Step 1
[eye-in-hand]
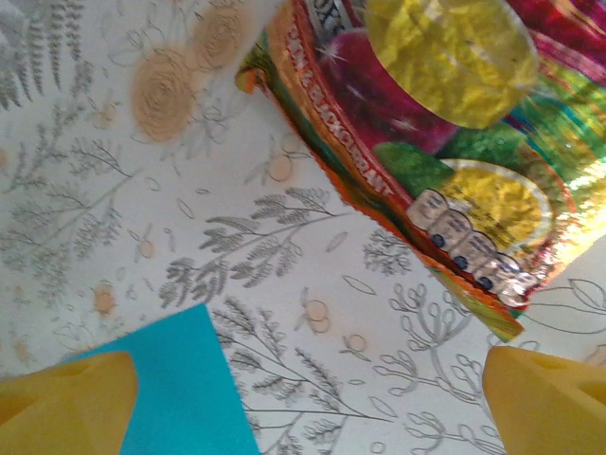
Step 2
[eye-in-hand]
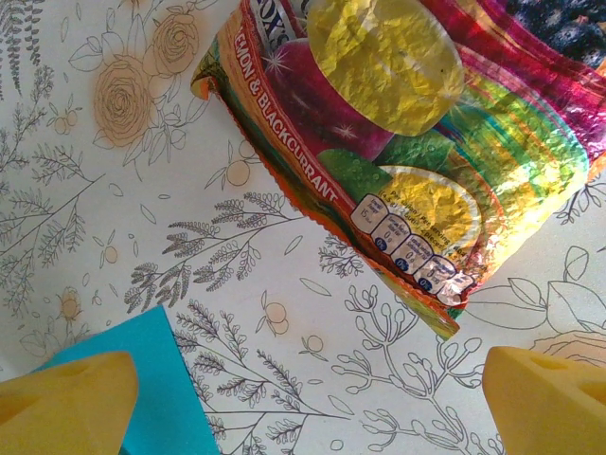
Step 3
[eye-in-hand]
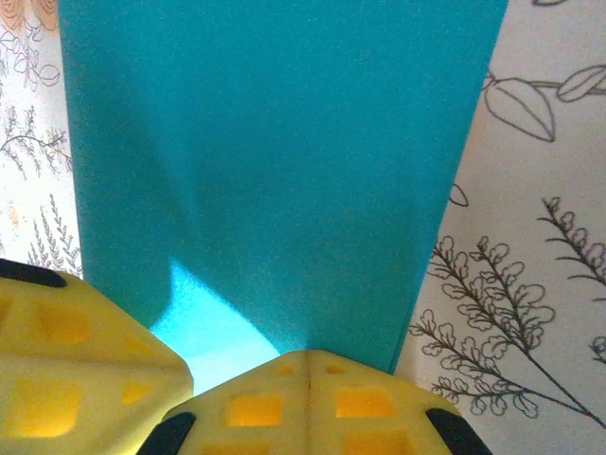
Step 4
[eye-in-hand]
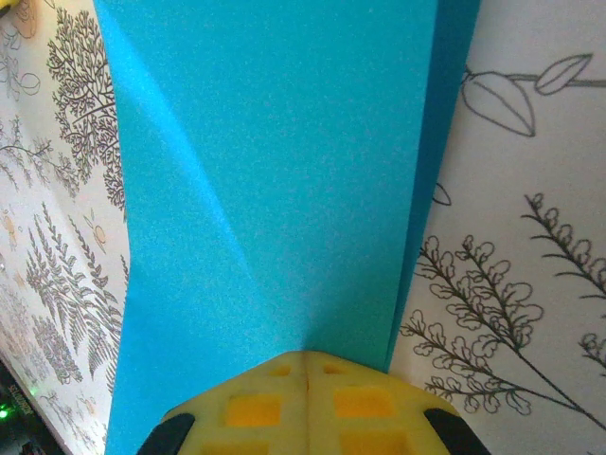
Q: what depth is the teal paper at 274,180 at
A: 7.9 centimeters
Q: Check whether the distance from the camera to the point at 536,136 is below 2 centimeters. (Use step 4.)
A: no
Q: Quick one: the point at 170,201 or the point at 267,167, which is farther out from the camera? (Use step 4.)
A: the point at 170,201
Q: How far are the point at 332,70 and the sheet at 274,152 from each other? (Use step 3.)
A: 2.2 centimeters
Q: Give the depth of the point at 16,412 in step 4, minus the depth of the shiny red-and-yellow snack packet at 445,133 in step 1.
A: 25.6 centimeters
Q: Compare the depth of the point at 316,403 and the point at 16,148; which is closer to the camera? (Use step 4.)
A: the point at 316,403
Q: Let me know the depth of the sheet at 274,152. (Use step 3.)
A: 8.3 centimeters
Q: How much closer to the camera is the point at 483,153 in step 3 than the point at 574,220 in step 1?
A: 3.1 centimeters
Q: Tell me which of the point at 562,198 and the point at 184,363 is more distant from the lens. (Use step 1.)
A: the point at 184,363
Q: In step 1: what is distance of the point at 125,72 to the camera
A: 19.1 centimeters
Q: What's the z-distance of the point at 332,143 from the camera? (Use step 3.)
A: 7.4 centimeters
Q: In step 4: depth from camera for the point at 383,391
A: 7.0 centimeters
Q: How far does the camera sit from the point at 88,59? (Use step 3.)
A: 11.8 centimeters
